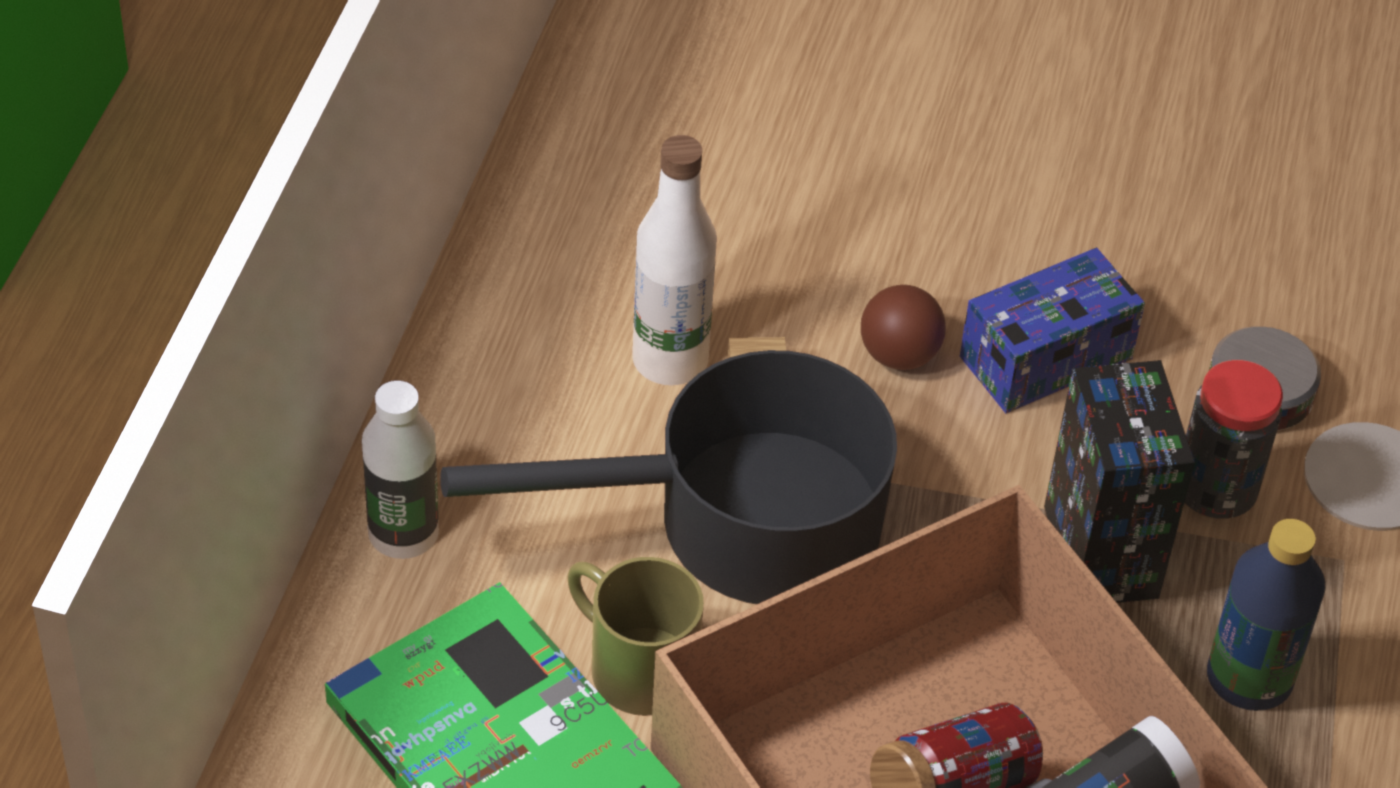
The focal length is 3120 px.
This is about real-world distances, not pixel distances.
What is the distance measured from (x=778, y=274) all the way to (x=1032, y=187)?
23.7 cm

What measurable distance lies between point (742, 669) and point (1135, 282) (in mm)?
541

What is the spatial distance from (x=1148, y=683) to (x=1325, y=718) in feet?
0.580

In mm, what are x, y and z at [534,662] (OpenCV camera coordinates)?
(-118, 192, 2224)

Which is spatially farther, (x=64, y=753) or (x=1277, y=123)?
(x=1277, y=123)

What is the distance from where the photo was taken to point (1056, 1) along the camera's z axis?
2.728 m

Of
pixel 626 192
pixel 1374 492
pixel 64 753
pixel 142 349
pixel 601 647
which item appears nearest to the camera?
pixel 64 753

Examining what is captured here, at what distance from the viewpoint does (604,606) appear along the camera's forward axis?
2223 millimetres

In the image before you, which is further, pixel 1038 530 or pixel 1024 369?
pixel 1024 369

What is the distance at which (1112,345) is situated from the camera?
7.981ft

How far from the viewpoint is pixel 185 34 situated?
3.998 metres

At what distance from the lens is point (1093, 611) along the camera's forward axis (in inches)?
86.02

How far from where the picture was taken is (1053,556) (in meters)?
2.208

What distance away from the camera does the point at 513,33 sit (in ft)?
8.446

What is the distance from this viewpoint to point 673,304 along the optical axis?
2354 mm

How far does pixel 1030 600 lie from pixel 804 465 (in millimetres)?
216

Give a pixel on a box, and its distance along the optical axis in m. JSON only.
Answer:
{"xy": [1120, 476], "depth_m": 2.188}

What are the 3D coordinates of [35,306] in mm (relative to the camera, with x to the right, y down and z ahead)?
(-787, -104, 3691)
